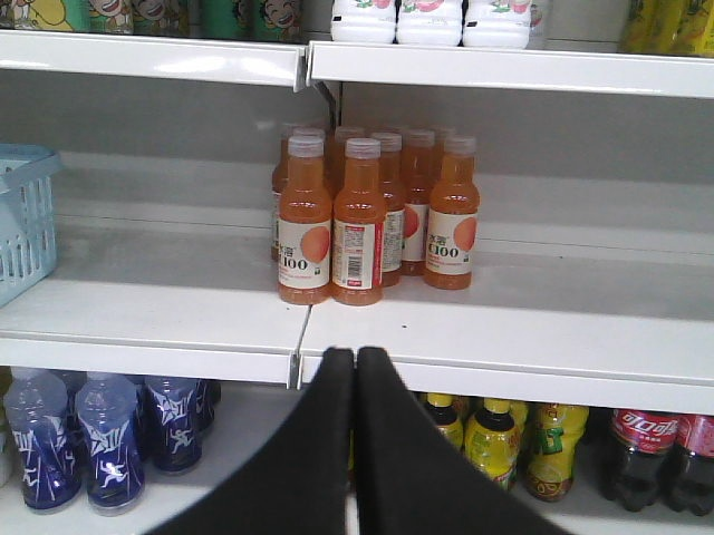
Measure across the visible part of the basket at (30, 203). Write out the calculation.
Real size ~ 17.5 cm
Edge pixels: (30, 145), (30, 285)
Size in pixels = 285 - 145 = 140 px
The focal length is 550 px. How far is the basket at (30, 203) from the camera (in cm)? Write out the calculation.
Distance = focal length * real size / size in pixels = 550 * 17.5 / 140 = 68.8 cm
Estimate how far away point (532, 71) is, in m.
0.449
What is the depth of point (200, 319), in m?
0.624
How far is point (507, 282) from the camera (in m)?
0.758
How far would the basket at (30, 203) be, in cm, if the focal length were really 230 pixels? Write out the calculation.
Distance = focal length * real size / size in pixels = 230 * 17.5 / 140 = 28.8 cm
